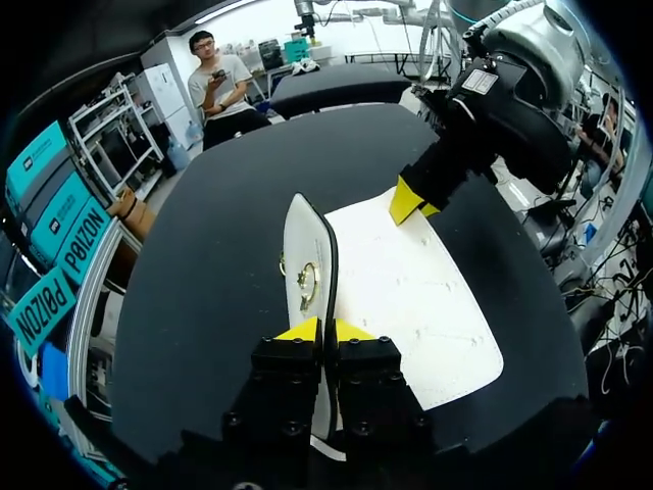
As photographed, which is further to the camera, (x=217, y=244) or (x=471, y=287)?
(x=217, y=244)

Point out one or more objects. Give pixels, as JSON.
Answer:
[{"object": "white label", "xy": [480, 82]}]

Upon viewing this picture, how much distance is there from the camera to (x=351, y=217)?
0.211 metres

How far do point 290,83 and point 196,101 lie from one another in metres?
0.708

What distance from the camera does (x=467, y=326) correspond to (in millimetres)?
115

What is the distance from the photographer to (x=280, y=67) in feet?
10.329

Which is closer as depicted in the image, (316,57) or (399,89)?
(399,89)

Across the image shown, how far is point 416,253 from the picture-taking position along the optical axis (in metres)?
0.163

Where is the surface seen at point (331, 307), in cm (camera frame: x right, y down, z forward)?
(0.3, 3.6, 11.7)

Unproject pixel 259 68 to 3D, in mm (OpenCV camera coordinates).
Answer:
(-1353, -3536, 3186)

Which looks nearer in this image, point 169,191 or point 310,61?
point 310,61

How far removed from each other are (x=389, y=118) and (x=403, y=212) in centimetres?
40.5

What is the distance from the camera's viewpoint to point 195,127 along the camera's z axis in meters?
3.233

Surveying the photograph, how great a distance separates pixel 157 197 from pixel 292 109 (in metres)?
2.814

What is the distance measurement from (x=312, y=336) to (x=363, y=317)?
5.5cm

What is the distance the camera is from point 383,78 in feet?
2.728

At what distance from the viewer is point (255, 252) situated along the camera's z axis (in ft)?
0.892

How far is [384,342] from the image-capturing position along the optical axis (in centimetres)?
8.7
